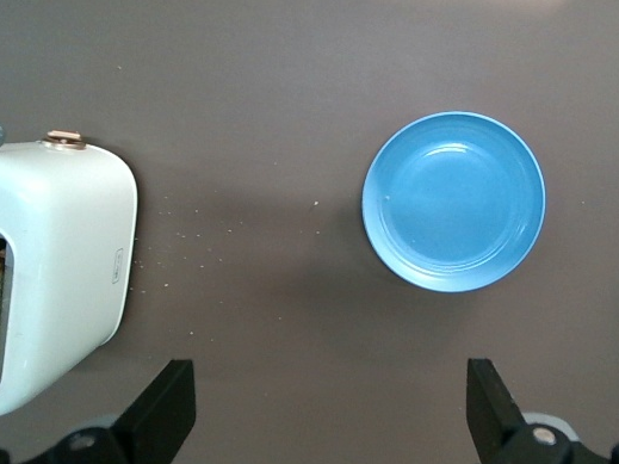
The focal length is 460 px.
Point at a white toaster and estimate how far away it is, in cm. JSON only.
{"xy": [56, 197], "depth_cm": 37.1}
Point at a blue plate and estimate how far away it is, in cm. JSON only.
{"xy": [455, 191], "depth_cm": 51.5}
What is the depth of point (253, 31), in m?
0.49
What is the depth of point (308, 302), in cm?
53.8
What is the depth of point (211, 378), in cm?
55.0
